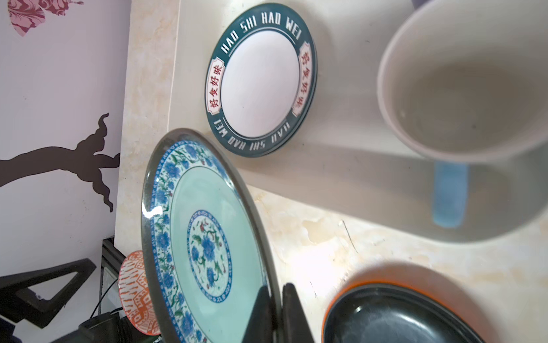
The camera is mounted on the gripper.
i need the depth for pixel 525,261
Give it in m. The depth is 0.169 m.
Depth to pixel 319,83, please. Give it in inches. About 10.1 in from the camera.
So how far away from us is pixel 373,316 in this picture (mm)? Somewhere near 223 mm.
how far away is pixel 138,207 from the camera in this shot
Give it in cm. Maybe 51.6 cm.
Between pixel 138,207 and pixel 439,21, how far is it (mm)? Close to 585 mm.
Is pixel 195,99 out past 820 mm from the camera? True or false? false
